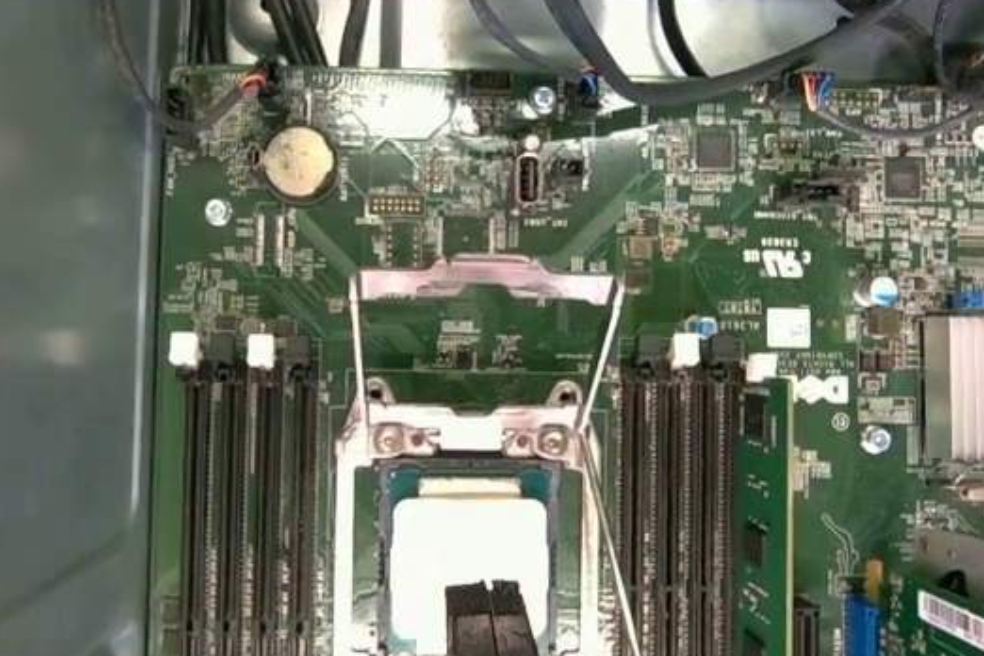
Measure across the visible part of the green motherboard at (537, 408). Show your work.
Real size ≈ 22.6 cm
Endpoints: (158, 398), (949, 420)
Size in pixels = sqrt((949 - 158)^2 + (420 - 398)^2) = 791 px
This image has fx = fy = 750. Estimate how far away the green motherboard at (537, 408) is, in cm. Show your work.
Depth = focal length * real size / size in pixels = 750 * 22.6 / 791 = 21.4 cm
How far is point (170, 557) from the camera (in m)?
0.21
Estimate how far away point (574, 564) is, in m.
0.21
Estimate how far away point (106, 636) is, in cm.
19.1
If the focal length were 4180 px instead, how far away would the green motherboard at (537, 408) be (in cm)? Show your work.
Depth = focal length * real size / size in pixels = 4180 * 22.6 / 791 = 119.4 cm
